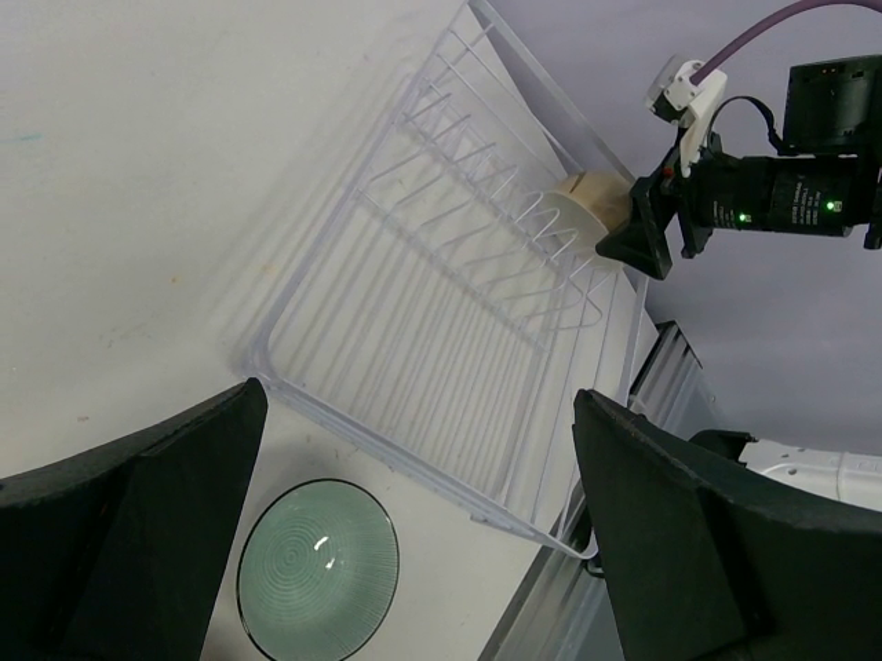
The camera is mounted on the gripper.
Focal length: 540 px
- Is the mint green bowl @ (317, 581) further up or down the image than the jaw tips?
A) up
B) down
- B)
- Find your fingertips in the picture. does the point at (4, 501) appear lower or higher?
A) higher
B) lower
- B)
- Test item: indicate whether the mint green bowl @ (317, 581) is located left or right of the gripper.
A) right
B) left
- B)
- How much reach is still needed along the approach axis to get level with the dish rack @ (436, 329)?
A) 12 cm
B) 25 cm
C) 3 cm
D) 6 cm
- B)
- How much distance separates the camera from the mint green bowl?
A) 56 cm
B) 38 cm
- B)
